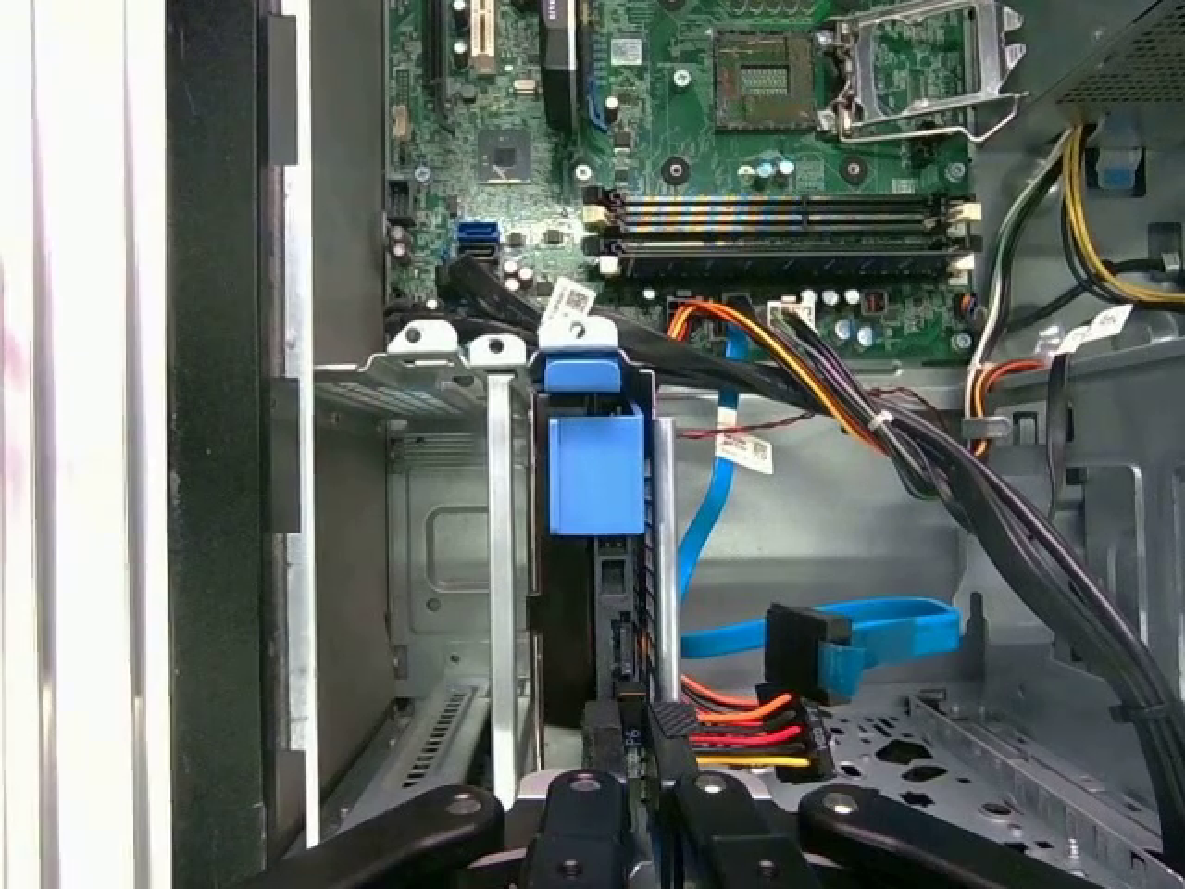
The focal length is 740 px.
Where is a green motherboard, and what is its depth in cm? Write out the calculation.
Position in the image: (693, 102)
Edges: (387, 181), (969, 181)
Span in the image = 969 − 387 = 582 px
Real span ≈ 24.3 cm
Distance = focal length × real span / span in the image = 740 × 24.3 / 582 = 30.9 cm
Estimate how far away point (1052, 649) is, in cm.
26.6
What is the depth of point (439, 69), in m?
0.296
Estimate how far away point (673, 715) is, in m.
0.148
